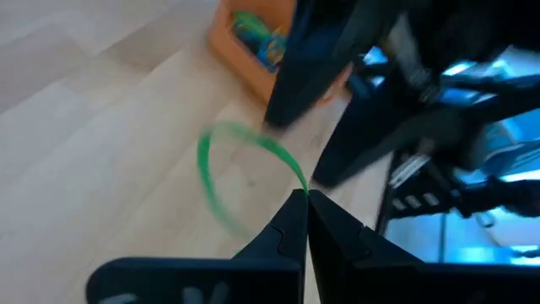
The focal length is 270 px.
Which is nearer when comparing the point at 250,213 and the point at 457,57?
the point at 457,57

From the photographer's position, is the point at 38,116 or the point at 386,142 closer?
the point at 386,142

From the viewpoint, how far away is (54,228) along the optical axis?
0.234 meters

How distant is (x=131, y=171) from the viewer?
28.2cm

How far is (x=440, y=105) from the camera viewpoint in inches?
5.24

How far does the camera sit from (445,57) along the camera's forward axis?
0.443 feet

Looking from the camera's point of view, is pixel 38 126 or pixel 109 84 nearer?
pixel 38 126

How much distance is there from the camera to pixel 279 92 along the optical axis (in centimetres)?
10.7

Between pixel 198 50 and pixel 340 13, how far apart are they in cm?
31.5

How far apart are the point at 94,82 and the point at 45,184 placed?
0.114 meters

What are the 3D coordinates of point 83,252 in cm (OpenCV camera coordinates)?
(-16.7, 8.7, 24.0)

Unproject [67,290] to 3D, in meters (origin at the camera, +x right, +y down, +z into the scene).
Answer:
(-0.172, 0.114, 0.227)

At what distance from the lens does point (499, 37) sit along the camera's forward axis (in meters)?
0.126

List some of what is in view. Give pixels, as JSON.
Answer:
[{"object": "green rubber band", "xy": [221, 165]}]

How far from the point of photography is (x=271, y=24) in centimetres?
45.4

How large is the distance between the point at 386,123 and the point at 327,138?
34.1 cm

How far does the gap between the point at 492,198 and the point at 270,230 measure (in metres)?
0.747

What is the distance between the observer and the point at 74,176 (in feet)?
0.830
